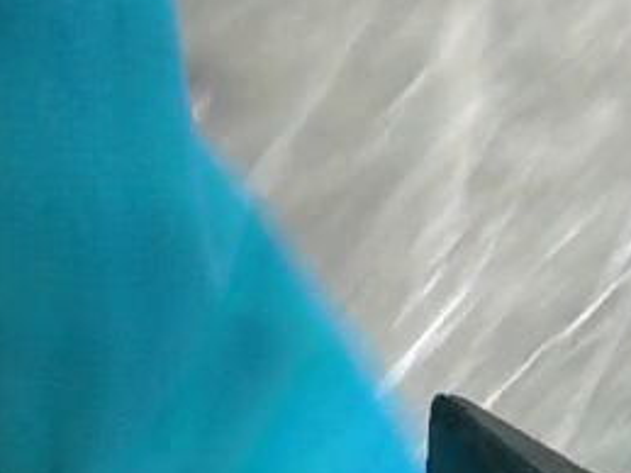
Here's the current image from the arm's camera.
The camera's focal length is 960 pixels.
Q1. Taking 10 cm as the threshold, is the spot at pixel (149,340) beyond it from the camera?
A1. yes

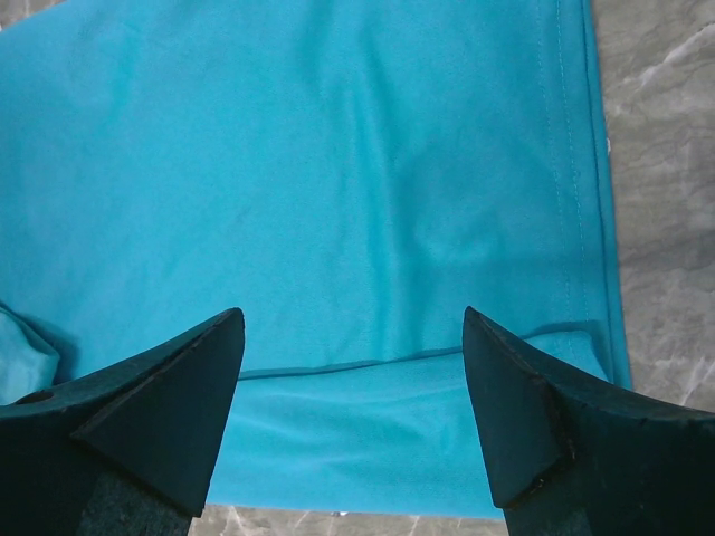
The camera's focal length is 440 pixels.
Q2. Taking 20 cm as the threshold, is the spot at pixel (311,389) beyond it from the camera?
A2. yes

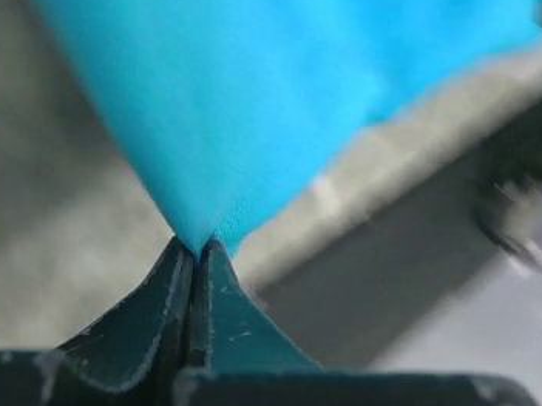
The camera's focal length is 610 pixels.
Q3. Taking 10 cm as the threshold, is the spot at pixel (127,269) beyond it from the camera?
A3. yes

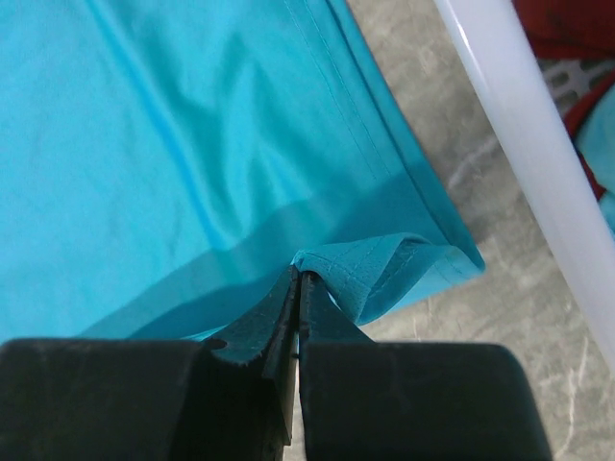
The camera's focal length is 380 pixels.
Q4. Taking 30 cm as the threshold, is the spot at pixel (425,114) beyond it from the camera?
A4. no

